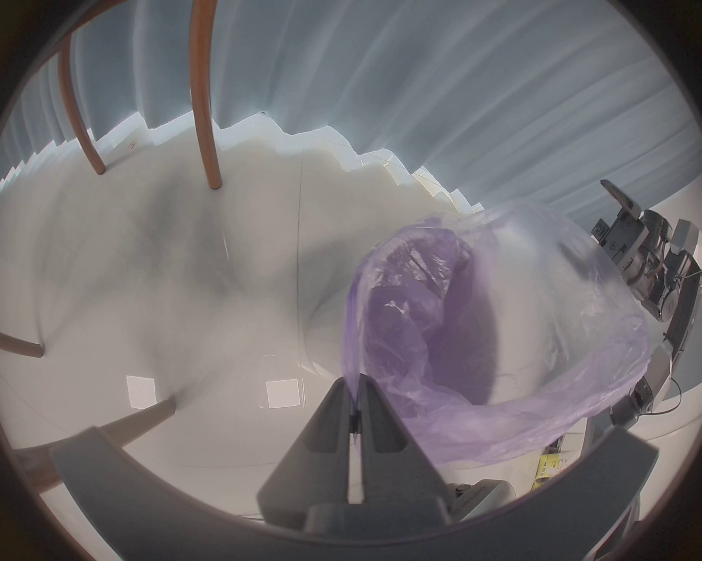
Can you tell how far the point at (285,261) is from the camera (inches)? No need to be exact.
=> 14 in.
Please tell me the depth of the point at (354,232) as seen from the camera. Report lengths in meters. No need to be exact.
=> 0.45 m or so.
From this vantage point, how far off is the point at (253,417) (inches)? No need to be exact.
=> About 10 in from the camera.
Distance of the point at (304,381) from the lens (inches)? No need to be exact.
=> It's roughly 12 in from the lens.
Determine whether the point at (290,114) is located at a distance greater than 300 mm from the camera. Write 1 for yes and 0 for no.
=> 1
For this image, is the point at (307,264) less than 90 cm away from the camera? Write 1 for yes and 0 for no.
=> 1
